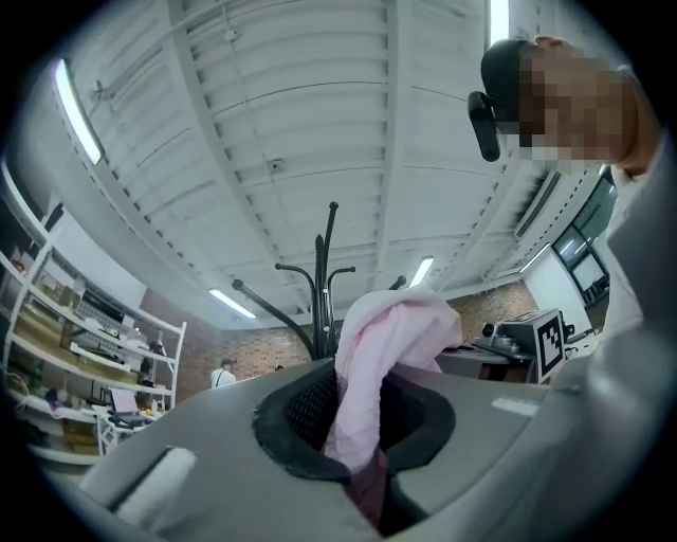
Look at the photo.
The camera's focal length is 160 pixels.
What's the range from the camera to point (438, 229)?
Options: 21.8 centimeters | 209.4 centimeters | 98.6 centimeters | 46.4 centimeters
209.4 centimeters
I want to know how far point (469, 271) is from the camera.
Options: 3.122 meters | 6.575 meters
3.122 meters
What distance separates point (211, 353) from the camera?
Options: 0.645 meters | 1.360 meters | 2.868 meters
2.868 meters
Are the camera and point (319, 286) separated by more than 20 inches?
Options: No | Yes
No
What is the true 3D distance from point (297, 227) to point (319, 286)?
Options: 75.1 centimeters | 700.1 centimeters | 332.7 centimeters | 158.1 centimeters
158.1 centimeters
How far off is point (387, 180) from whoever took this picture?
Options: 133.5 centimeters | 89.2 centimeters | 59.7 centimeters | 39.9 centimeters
133.5 centimeters
